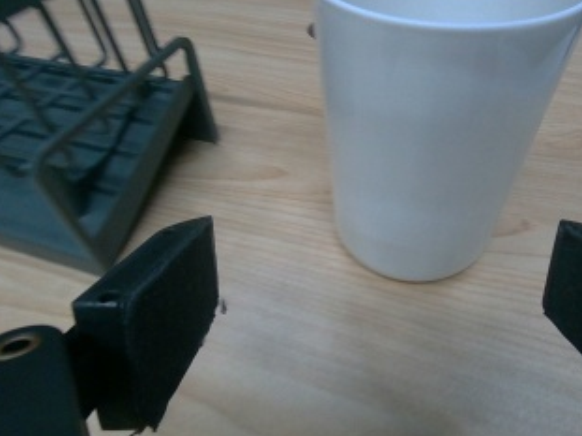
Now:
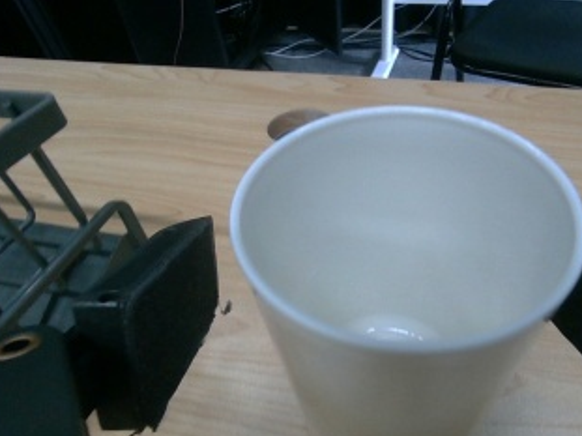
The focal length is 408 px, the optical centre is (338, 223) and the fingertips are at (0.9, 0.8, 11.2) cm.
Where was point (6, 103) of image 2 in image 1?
out of view
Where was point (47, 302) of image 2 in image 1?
[119, 125]
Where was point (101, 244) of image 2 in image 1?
[167, 78]
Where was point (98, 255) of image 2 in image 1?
[163, 92]
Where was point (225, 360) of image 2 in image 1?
[266, 195]
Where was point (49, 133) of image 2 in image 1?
out of view
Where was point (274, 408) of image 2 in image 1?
[310, 231]
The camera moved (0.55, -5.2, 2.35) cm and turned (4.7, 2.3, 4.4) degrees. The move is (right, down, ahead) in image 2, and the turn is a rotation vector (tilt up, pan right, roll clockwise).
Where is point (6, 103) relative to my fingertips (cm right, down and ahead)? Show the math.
In image 1: out of view, so can't triangulate
Depth by eye ≈ 13.1 cm
Right of the camera = (x - centre x) × depth / focal length = (6 - 338) × 13.1 / 408 = -10.7 cm
Down from the camera = (y - centre y) × depth / focal length = (103 - 223) × 13.1 / 408 = -3.9 cm
From the fingertips = (right, down, depth) - fingertips = (-10.7, -3.9, 13.1) - (0.9, 0.8, 11.2) = (-11.6, -4.7, 1.9) cm
Would closing now pinch that exact spot? no
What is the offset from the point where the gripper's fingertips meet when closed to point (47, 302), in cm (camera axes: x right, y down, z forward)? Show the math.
In image 1: (119, 125)
Lens distortion: small
Without the rotation = (119, 125) rotated by (-4.7, -2.3, -4.4) degrees = (95, 176)
Parallax in y = 176 - 302 = -126 px
Pixels from centre = 176 - 223 = -47 px
Depth = (focal length × move down - pixels from centre × move ahead) / parallax = (408 × (-5.2) - (-47) × 2.35) / (-126) = (-2121.6 - (-110.45)) / (-126) = -2011.15 / (-126) = 16.0 cm
Right of the camera ≈ -11.6 cm
Down from the camera ≈ 3.1 cm
From the fingertips = (right, down, depth) - fingertips = (-11.6, 3.1, 16.0) - (0.9, 0.8, 11.2) = (-12.5, 2.3, 4.8) cm
Would closing now pinch that exact spot? no
